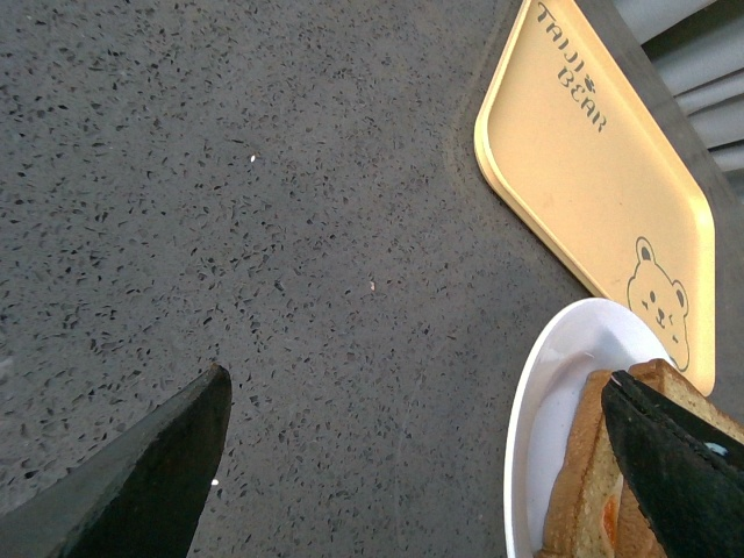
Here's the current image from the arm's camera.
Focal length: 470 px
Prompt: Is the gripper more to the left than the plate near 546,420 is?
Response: Yes

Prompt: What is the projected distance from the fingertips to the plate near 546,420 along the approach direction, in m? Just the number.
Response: 0.100

